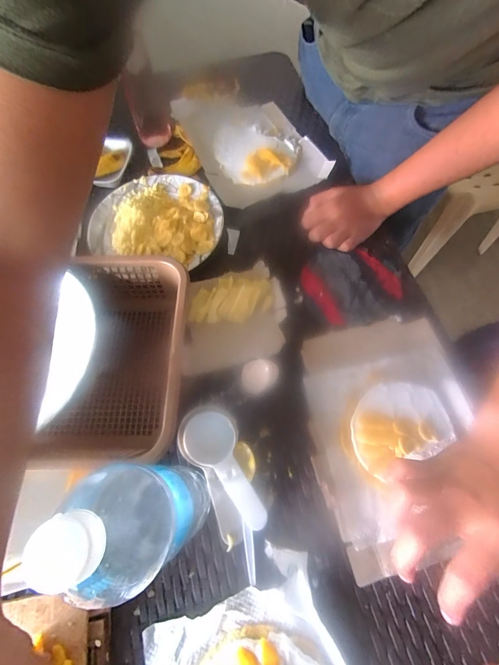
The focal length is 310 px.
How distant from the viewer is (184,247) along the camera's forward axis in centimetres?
51.7

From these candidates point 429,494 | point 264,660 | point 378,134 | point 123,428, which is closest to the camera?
point 429,494

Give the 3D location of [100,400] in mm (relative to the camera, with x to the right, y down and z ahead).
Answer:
(-211, 96, 439)

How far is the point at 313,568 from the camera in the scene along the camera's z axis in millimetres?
356

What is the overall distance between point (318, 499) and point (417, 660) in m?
0.182

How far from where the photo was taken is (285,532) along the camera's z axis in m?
0.370

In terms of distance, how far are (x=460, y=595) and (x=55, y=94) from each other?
0.408m

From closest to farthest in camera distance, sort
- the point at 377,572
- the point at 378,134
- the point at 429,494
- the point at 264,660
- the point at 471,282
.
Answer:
the point at 429,494 → the point at 264,660 → the point at 377,572 → the point at 378,134 → the point at 471,282

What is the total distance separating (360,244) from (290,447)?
0.362 meters

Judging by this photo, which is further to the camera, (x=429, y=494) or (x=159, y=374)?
(x=159, y=374)

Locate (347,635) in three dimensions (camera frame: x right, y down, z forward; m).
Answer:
(0.106, 0.327, 0.336)

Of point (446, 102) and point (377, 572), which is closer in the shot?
point (377, 572)

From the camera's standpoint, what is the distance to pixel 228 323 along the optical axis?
465 mm

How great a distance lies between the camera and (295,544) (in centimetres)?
36.5

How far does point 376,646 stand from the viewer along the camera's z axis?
1.108ft

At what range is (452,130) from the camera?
0.410 metres

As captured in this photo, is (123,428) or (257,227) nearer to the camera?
(123,428)

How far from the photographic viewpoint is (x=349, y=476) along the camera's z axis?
38.7 cm

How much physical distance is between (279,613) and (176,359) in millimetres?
302

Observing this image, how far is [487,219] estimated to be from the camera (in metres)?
1.542

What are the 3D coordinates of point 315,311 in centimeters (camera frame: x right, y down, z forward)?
(10.2, -3.3, 48.2)

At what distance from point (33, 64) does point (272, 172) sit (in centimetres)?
49.1

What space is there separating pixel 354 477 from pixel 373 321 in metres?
0.219
